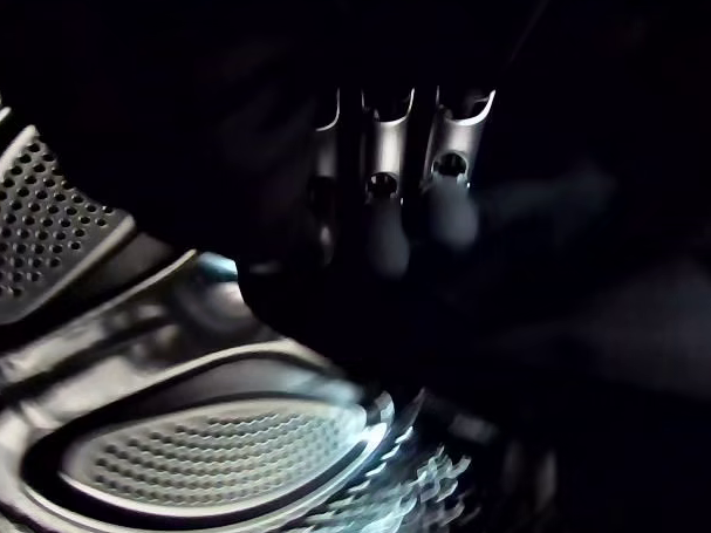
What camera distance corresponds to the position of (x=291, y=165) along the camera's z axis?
6.8 cm

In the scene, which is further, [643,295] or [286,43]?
[643,295]

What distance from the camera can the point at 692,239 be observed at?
79mm

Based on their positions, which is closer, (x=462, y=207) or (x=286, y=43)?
(x=286, y=43)

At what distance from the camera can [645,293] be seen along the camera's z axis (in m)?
0.08

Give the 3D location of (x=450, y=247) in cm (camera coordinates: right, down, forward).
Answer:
(2.2, -0.4, 8.5)

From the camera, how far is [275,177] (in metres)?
0.07

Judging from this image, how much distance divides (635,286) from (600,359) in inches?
0.69

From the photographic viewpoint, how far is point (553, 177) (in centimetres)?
8.5

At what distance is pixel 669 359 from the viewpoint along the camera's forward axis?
0.263ft

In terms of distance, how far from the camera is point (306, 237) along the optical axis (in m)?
0.08

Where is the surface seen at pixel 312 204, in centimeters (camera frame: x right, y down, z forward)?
(-0.9, -1.2, 7.4)

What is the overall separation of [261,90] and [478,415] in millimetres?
89

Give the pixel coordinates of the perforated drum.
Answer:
(223, 463)

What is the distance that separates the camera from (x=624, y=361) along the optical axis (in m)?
0.08

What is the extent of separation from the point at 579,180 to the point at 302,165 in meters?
0.06

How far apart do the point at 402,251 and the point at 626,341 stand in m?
0.05
